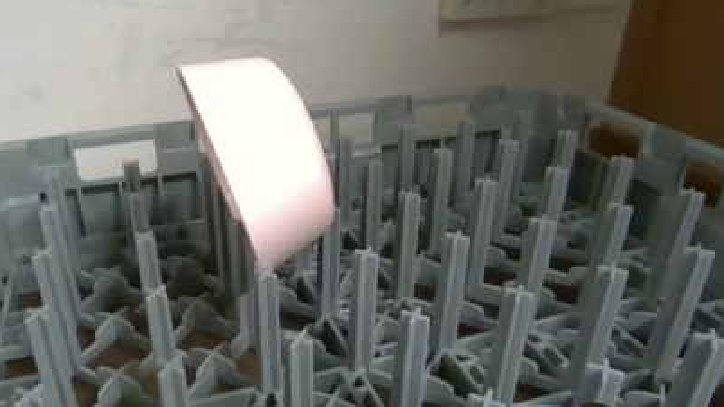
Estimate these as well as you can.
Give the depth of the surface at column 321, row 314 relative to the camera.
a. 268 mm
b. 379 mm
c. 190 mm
b.
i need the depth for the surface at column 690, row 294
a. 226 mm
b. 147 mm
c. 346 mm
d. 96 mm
c.
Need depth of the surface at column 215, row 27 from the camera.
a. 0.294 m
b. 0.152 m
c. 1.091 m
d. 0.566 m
d.
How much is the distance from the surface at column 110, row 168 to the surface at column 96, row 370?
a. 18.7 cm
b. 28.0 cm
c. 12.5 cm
a.
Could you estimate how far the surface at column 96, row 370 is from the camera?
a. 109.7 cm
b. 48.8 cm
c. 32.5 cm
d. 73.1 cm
c.
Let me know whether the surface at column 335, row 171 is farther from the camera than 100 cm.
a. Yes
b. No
b.
